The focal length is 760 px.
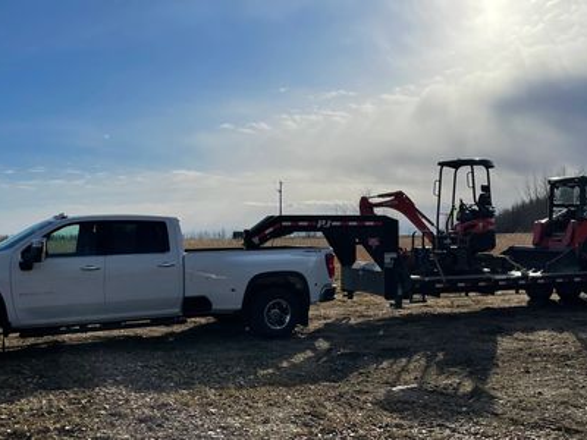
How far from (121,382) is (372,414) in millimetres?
3085

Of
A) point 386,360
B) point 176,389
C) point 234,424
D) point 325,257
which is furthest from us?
point 325,257

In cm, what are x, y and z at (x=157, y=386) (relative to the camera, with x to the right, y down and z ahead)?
(-153, 188, 870)

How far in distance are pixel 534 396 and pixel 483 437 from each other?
177 cm

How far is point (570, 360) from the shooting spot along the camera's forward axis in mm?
10222

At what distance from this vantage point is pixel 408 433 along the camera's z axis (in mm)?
6820

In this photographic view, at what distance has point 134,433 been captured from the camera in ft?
22.5

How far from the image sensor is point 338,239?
14.3 m

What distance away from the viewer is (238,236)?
13.0 meters

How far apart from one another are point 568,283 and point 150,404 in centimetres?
1080

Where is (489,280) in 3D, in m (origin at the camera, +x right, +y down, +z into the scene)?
(3.83, 1.19, 14.76)

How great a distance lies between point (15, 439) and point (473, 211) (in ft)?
35.9

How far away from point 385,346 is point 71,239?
15.8 feet

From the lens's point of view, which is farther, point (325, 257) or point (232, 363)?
point (325, 257)

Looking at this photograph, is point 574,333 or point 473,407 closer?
point 473,407

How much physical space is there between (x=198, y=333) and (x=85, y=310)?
246 cm

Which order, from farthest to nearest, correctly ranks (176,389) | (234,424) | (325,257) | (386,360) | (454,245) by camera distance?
(454,245) → (325,257) → (386,360) → (176,389) → (234,424)

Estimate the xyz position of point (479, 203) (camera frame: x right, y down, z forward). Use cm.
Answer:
(386, -35, 1569)

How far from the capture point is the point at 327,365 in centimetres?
996

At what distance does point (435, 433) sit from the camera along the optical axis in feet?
22.4

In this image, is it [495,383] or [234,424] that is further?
[495,383]

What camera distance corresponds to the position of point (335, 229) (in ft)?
46.0

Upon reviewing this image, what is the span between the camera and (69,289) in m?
10.6
